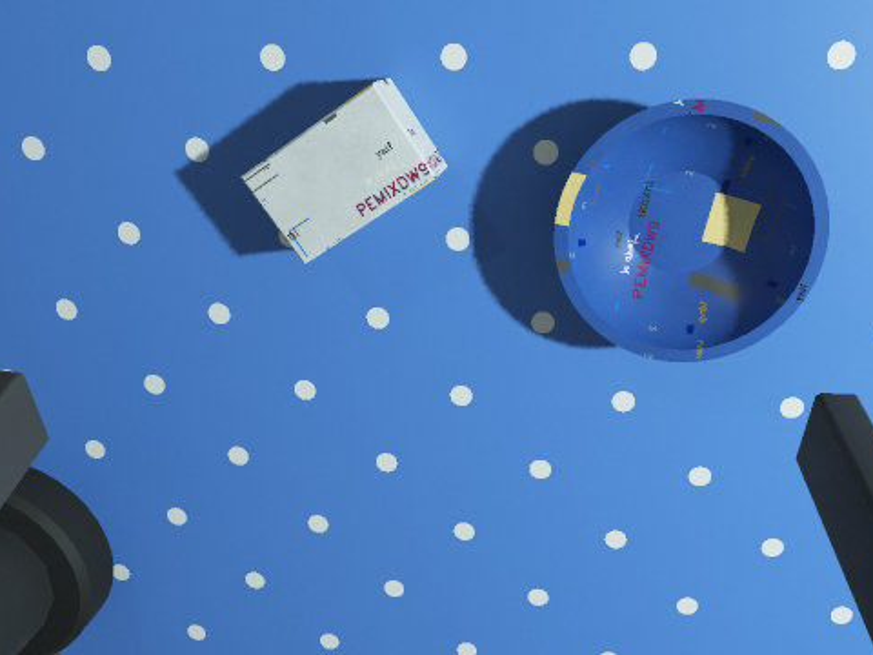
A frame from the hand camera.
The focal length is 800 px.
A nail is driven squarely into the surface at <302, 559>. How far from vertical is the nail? approximately 0 degrees
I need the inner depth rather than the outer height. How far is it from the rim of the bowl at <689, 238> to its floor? approximately 0.8 inches
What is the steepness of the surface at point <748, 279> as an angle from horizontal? approximately 40 degrees
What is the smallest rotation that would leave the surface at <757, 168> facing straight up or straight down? approximately 42 degrees
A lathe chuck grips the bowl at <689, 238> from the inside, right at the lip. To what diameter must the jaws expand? approximately 2.9 inches
